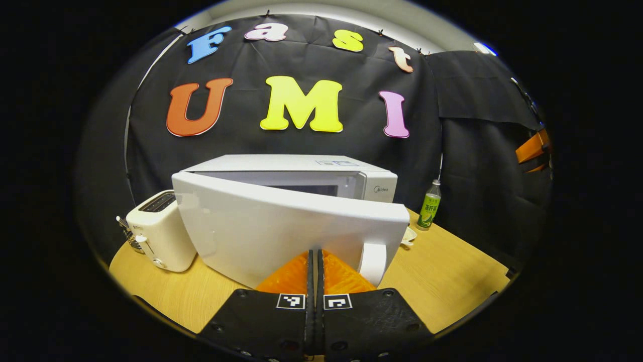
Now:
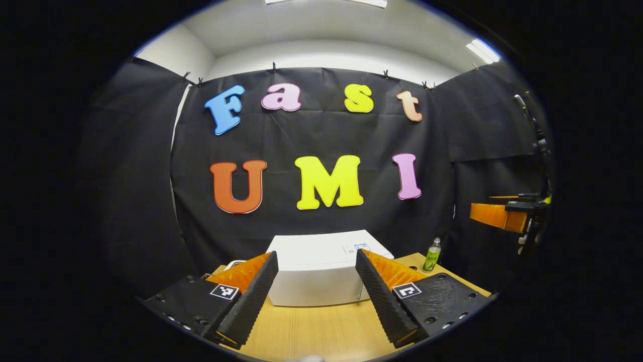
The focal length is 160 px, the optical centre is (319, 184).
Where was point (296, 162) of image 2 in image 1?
[268, 80]
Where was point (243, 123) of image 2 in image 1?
[219, 51]
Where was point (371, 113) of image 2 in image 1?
[360, 53]
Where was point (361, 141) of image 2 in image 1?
[345, 72]
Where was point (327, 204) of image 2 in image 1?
[298, 125]
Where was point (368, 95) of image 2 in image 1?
[359, 40]
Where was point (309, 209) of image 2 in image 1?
[275, 130]
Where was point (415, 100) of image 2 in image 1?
[407, 56]
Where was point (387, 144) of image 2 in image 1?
[374, 81]
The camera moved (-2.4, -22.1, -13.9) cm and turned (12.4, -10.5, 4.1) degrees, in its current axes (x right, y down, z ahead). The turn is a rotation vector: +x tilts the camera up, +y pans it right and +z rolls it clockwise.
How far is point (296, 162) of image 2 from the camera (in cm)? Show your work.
Same point in image 1: (268, 80)
Lens distortion: too large to triangulate
Depth by eye ≈ 76.8 cm
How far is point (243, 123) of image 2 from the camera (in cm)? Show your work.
Same point in image 1: (219, 51)
Lens distortion: too large to triangulate
Depth by eye ≈ 72.2 cm
